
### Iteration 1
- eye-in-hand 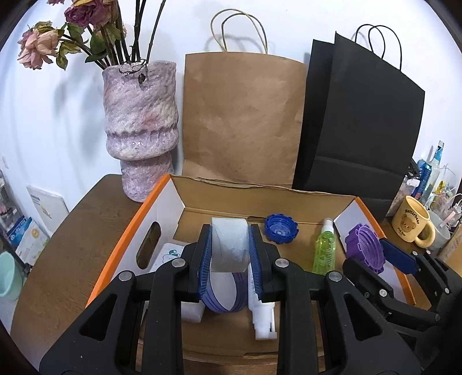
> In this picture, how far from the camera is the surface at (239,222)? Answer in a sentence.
Seen from the camera, the surface at (239,222) lies at a depth of 12.4 cm.

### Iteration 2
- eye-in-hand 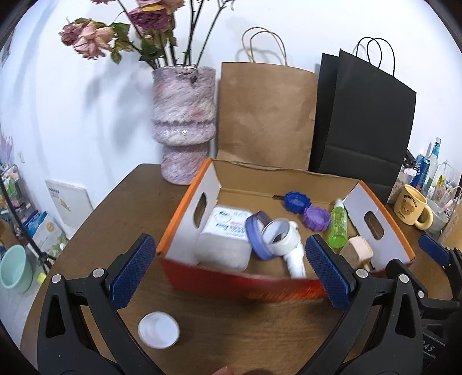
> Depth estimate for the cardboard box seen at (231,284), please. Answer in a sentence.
Along the camera's viewing axis, the cardboard box seen at (231,284) is 14.4 cm out.
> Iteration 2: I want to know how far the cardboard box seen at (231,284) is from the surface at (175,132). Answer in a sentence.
The estimated distance from the surface at (175,132) to the cardboard box seen at (231,284) is 25.4 cm.
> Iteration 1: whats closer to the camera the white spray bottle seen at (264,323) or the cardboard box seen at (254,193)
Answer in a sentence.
When the white spray bottle seen at (264,323) and the cardboard box seen at (254,193) are compared by distance to the camera, the closer is the white spray bottle.
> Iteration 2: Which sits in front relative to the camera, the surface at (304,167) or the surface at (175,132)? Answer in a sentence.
Looking at the surface at (304,167) and the surface at (175,132), the camera sits closer to the surface at (175,132).
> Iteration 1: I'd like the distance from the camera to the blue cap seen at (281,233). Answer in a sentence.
The blue cap seen at (281,233) appears at a camera distance of 24.4 cm.
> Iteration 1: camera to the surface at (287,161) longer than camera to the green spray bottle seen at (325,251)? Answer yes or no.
Yes.
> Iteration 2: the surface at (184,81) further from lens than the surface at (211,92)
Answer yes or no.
No.
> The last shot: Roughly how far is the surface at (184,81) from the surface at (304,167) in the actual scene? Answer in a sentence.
A string stretched from the surface at (184,81) to the surface at (304,167) would measure 29.1 cm.
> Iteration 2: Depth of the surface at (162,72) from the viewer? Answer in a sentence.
From the lens, the surface at (162,72) is about 24.1 cm away.
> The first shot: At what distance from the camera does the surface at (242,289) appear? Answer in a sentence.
The distance between the lens and the surface at (242,289) is 16.4 cm.
